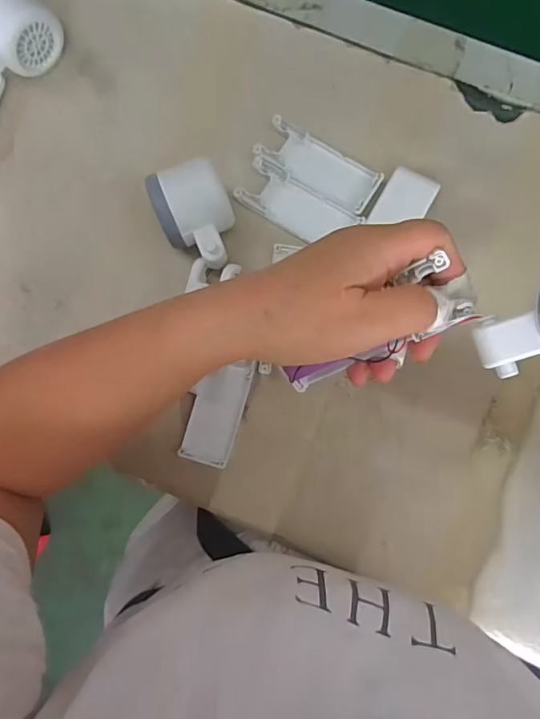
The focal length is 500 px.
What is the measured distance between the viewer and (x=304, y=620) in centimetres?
23.5

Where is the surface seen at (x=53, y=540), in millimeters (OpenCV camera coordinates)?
(-469, 391, 1088)

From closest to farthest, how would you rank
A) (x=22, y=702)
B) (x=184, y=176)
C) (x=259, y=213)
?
(x=22, y=702) → (x=184, y=176) → (x=259, y=213)

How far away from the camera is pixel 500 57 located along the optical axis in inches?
16.48

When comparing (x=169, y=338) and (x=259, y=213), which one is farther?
(x=259, y=213)

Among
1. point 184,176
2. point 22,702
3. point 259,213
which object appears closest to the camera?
point 22,702

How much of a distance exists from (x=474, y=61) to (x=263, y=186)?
20.6 cm

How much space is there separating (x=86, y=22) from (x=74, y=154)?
0.12m

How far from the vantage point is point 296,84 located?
0.42 m

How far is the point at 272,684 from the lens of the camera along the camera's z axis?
0.21 metres

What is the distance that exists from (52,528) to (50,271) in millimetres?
837

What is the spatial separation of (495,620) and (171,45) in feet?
1.74

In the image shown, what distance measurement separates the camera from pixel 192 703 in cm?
20.0

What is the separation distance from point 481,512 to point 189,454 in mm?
228

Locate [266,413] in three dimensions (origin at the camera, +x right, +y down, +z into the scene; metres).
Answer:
(-0.003, 0.043, 0.401)

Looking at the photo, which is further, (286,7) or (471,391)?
(286,7)

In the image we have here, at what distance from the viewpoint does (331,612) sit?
0.24 m

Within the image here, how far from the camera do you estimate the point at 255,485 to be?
39.6 centimetres

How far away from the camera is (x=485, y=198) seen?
1.289 feet

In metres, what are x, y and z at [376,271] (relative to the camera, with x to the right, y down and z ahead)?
(0.046, -0.038, 0.219)

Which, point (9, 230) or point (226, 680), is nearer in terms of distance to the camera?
point (226, 680)

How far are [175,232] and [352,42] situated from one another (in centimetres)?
23.0

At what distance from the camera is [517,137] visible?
40.4cm
